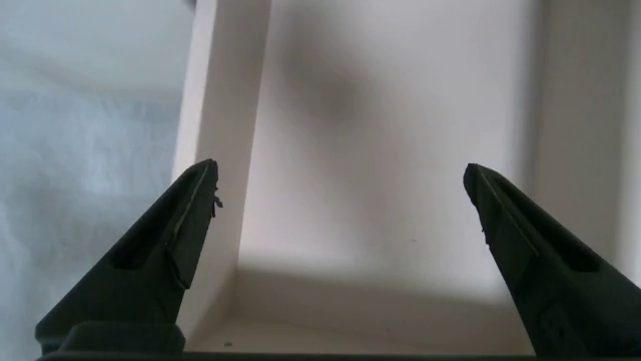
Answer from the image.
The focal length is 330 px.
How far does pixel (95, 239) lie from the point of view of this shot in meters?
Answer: 0.850
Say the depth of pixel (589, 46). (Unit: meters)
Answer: 0.279
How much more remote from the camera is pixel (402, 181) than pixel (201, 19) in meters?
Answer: 0.106
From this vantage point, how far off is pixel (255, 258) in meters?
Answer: 0.382
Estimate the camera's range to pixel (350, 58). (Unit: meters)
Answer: 0.400
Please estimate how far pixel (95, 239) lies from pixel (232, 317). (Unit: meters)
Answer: 0.677
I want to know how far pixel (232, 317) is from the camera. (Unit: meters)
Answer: 0.377
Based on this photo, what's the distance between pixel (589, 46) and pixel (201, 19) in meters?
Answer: 0.330
